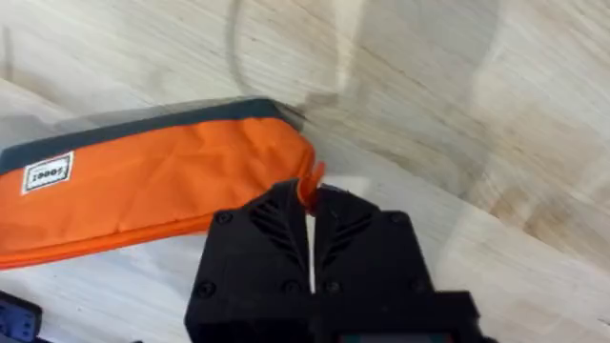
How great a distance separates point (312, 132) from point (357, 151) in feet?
0.127

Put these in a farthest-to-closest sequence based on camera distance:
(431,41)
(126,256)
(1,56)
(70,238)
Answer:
(126,256) > (1,56) > (431,41) > (70,238)

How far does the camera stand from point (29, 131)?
29.6cm

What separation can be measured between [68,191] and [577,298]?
16.91 inches

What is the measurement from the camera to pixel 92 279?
386 mm

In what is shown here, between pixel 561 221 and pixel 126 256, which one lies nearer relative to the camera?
pixel 561 221

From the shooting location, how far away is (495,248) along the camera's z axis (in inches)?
12.07

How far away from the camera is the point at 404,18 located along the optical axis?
224 mm

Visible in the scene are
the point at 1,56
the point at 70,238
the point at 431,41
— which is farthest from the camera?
the point at 1,56

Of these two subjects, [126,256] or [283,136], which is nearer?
[283,136]

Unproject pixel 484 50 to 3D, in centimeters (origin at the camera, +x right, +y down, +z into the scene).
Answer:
(11.5, -7.6, 22.8)

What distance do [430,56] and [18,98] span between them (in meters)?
0.321

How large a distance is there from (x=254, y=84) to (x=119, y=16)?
0.103 metres

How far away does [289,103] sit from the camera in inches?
10.23

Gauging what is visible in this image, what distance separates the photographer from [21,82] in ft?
0.900

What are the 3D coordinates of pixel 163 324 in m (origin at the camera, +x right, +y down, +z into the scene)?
(-0.173, 0.188, 0.413)

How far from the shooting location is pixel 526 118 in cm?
24.7

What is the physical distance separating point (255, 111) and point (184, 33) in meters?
0.073

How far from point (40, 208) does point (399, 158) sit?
0.246 m

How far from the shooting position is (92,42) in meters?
0.253

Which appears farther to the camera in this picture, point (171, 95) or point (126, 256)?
point (126, 256)

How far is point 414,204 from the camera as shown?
11.53 inches

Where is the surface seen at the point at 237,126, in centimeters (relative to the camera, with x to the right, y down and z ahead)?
(-4.7, -2.7, 23.1)
